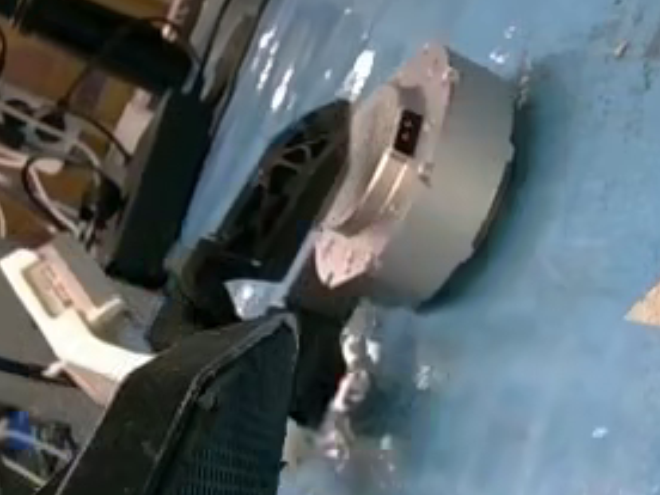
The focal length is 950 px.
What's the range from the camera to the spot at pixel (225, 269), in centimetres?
33.7

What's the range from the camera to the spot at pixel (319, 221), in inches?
12.7

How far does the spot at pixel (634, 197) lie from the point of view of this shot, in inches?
9.6

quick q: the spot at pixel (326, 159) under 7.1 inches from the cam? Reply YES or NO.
NO

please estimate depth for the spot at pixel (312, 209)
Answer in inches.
12.9

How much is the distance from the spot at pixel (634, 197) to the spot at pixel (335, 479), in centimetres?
16.1

